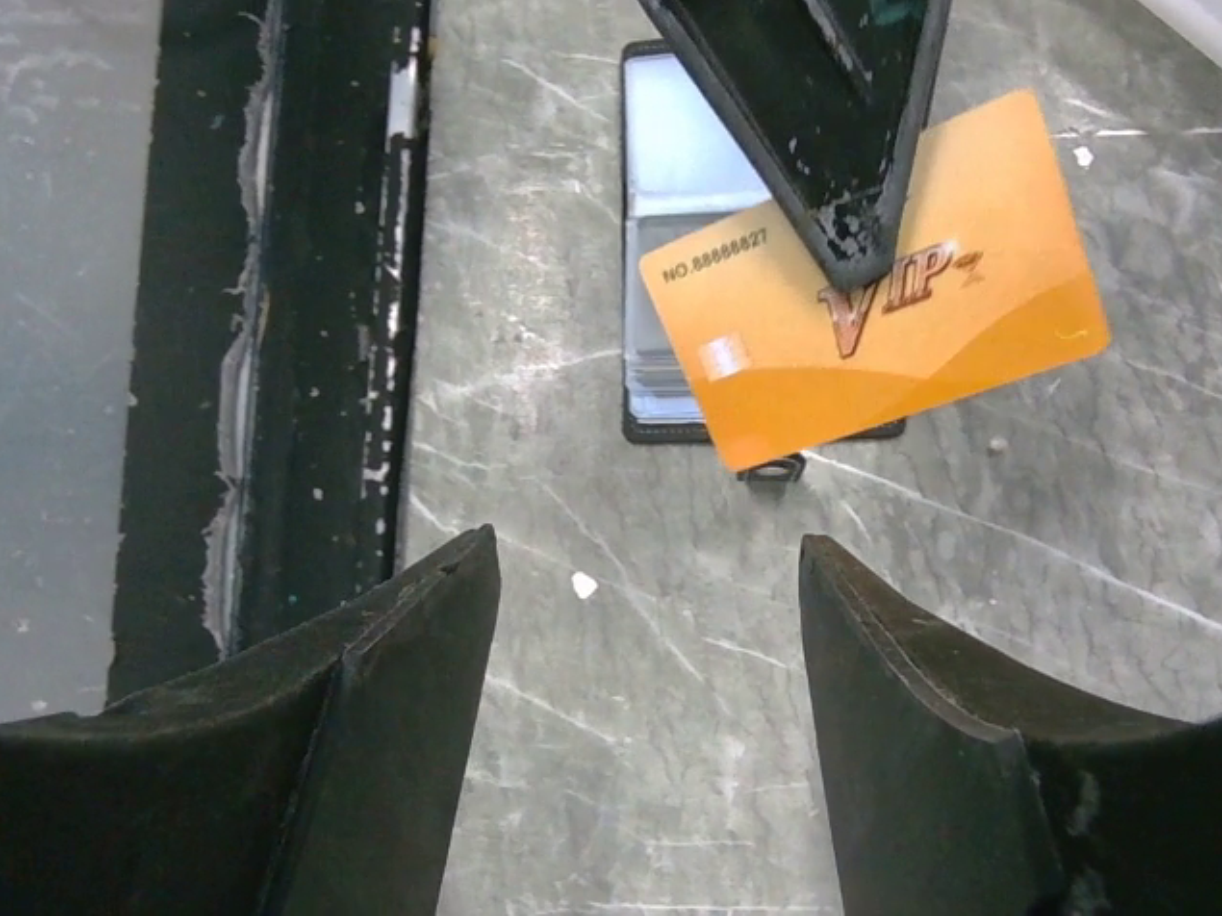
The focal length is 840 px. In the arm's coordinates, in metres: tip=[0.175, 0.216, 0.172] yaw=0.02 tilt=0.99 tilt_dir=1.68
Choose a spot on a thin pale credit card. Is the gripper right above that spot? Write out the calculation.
Thin pale credit card: at (814, 362)
Spot straight below the gripper: (724, 551)
Gap right in the image ≈ 0.032 m
Gap up in the image ≈ 0.041 m
Image right, in the arm's axes = (cos(yaw), sin(yaw)) = (cos(0.02), sin(0.02)) = (1.000, 0.020)
Image up, in the arm's axes = (-sin(yaw), cos(yaw)) = (-0.020, 1.000)
Move = gap right × image right + gap up × image up = 0.032 × (1.000, 0.020) + 0.041 × (-0.020, 1.000) = (0.031, 0.042) m
New position = tip + move = (0.175, 0.216) + (0.031, 0.042) = (0.206, 0.258) m
Distance to move = √(0.031² + 0.042²) = 0.052 m
Lined up (within 0.02 m)? 0.052 ≥ 0.02, so no
